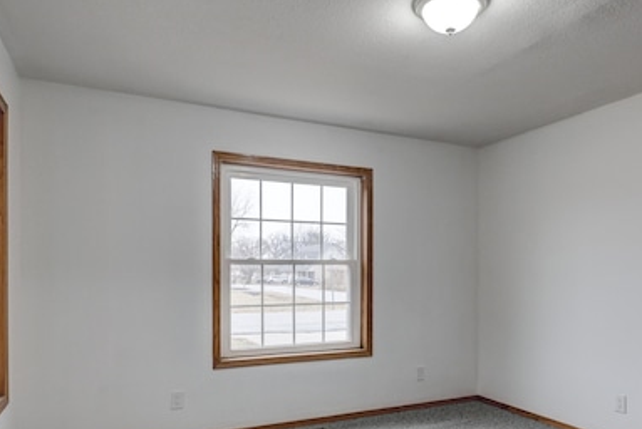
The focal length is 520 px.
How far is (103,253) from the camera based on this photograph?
362 centimetres

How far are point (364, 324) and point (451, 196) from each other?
4.87 feet

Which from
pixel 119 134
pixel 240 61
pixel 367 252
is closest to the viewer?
pixel 240 61

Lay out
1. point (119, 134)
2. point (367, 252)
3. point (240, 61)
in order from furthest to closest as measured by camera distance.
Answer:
point (367, 252) → point (119, 134) → point (240, 61)

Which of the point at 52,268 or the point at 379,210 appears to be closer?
the point at 52,268

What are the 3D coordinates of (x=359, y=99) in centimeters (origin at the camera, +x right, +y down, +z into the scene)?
(29, -80, 377)

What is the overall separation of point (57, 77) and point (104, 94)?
11.6 inches

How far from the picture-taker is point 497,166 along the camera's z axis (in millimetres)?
4780

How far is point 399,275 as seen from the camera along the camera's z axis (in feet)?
15.0

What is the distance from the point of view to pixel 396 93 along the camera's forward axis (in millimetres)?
3608

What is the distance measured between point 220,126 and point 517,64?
84.3 inches

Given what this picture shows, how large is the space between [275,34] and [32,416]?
9.15 ft

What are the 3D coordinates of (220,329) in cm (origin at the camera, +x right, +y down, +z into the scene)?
(-74, 86, 386)

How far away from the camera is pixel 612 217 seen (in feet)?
11.8

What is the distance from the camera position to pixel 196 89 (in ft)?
12.1

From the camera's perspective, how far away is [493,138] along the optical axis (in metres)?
4.68

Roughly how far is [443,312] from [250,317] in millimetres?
1820

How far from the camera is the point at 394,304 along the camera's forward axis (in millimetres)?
4524

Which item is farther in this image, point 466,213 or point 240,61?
point 466,213

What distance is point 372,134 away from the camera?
4.59m

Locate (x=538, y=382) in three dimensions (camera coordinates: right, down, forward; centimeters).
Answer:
(183, 141, 408)

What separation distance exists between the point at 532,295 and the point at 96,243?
3395mm

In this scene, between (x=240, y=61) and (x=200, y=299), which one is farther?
(x=200, y=299)
